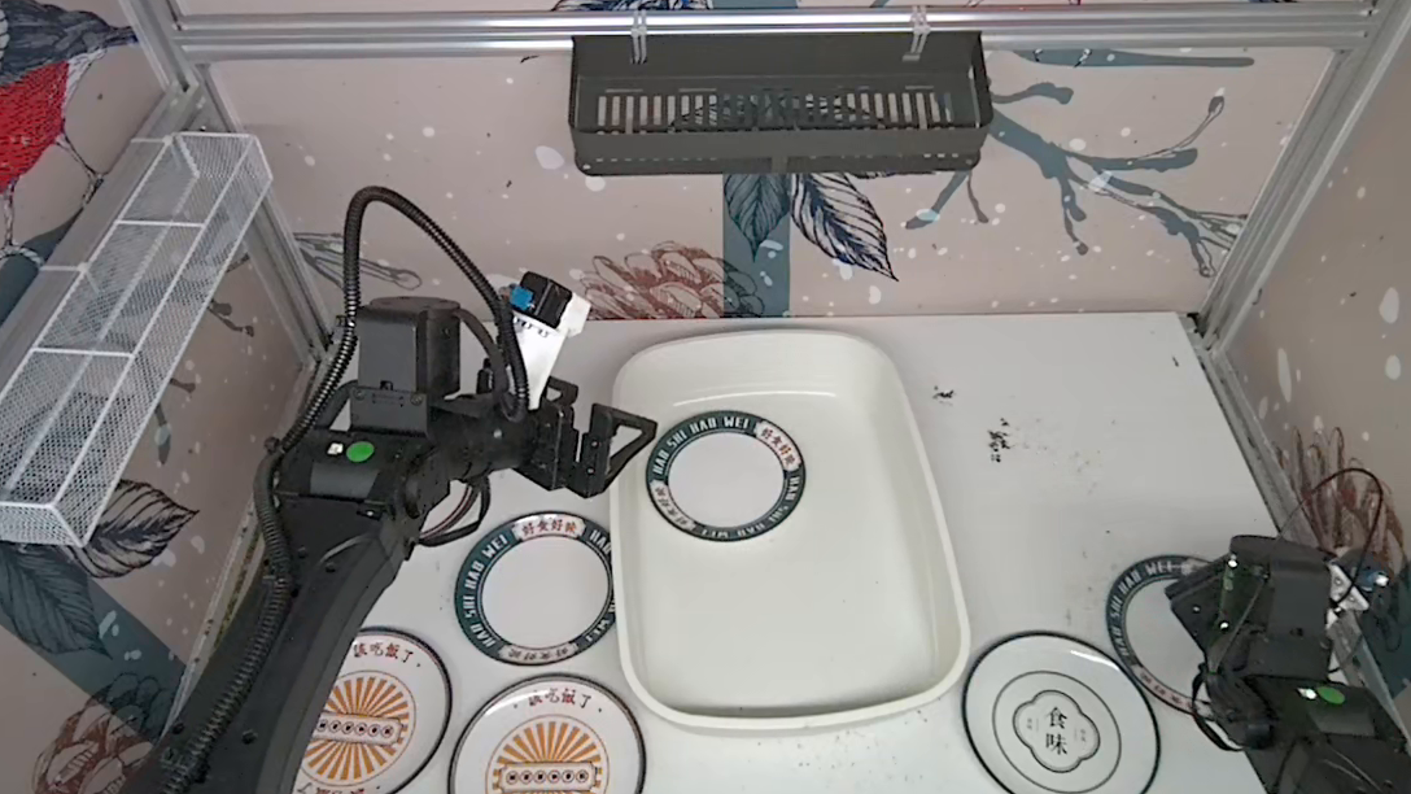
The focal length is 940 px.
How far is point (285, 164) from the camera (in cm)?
107.0
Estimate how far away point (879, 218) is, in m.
1.172
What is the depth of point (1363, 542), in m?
0.991
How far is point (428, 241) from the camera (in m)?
0.656
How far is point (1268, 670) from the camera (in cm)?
64.0
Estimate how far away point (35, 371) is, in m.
0.729
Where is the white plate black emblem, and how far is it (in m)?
(1062, 724), 0.886 m
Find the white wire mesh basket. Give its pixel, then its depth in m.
(65, 423), 0.738 m
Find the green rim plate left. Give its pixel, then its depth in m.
(536, 589), 1.009 m
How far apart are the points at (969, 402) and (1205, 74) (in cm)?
43.5
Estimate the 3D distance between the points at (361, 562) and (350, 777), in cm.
45.9
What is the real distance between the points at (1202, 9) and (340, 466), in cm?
91.1
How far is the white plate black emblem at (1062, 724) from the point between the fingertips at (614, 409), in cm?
51.7
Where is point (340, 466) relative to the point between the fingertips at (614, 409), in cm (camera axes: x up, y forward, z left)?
-3.3, -22.8, 13.3
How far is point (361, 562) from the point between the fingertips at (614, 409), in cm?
29.3
